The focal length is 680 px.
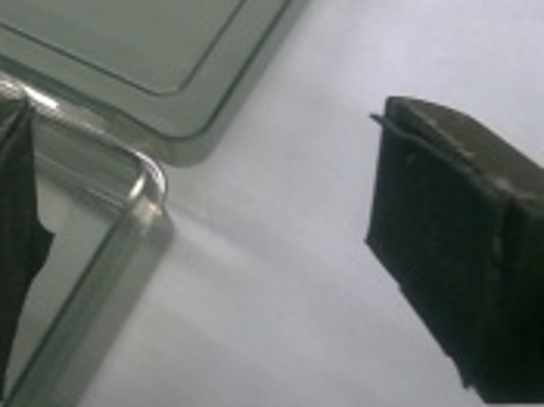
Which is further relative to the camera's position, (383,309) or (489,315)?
(383,309)

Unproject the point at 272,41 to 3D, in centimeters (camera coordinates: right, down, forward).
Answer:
(0.0, -4.1, 17.2)

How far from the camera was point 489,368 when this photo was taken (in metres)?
0.079

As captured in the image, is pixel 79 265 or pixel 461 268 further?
pixel 79 265

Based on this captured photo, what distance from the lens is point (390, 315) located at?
153mm

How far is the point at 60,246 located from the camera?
0.159m

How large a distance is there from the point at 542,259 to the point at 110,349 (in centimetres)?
10.5

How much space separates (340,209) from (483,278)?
8.2 centimetres

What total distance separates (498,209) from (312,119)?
0.094 metres

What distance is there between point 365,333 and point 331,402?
0.053 feet

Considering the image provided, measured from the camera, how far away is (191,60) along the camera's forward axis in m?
0.169

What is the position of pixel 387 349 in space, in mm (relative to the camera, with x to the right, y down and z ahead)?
(23, 31, 151)

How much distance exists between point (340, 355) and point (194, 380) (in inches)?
1.26

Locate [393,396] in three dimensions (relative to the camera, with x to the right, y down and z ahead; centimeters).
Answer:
(2.4, 4.0, 14.9)

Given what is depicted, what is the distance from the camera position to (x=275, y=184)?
0.163 metres

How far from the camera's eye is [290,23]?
174mm

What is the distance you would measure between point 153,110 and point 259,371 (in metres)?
0.066

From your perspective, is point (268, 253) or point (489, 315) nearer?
point (489, 315)

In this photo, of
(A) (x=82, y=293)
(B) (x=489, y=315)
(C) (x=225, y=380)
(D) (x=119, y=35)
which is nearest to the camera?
(B) (x=489, y=315)

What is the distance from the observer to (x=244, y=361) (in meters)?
0.152

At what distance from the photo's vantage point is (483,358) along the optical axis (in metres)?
0.079

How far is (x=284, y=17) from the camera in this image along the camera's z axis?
0.173 meters

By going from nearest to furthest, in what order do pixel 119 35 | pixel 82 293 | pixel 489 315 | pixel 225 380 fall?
pixel 489 315 < pixel 82 293 < pixel 225 380 < pixel 119 35
